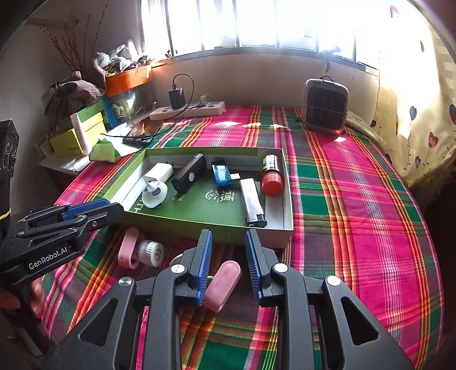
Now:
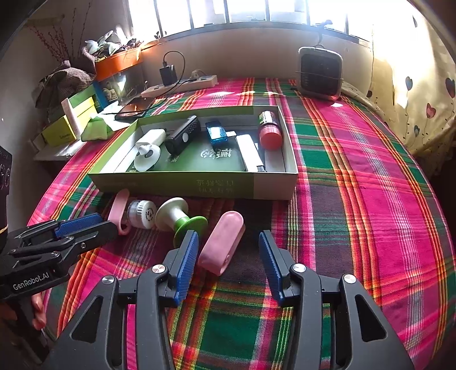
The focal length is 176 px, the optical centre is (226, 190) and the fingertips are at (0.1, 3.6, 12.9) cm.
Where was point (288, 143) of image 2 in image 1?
[288, 192]
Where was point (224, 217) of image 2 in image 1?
[224, 266]
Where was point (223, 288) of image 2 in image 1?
[220, 322]
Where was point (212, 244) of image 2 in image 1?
[212, 288]
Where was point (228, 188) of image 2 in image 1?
[229, 237]
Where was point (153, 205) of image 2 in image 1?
[161, 246]
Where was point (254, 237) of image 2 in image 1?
[248, 283]
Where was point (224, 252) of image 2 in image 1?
[222, 296]
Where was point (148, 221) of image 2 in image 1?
[156, 260]
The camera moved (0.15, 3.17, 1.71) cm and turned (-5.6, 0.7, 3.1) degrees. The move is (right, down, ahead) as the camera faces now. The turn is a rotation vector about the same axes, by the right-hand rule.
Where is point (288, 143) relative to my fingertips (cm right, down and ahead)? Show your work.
In image 1: (288, 192)
Lens distortion: too large to triangulate
Depth by eye ≈ 17.1 cm
Right of the camera ≈ 6.5 cm
Down from the camera ≈ -5.0 cm
Offset = (right, down, depth) - fingertips = (6.5, -5.0, 17.1) - (0.1, 3.6, 12.9) = (6.4, -8.6, 4.2) cm
Between the fingers? no
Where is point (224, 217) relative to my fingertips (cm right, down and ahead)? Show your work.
In image 1: (224, 266)
Lens distortion: too large to triangulate
Depth by eye ≈ 13.1 cm
Right of the camera = (x - centre x) · depth / focal length = (224 - 226) · 13.1 / 176 = -0.1 cm
Down from the camera = (y - centre y) · depth / focal length = (217 - 190) · 13.1 / 176 = 2.0 cm
Offset = (right, down, depth) - fingertips = (-0.1, 2.0, 13.1) - (0.1, 3.6, 12.9) = (-0.2, -1.6, 0.2) cm
Between the fingers? maybe
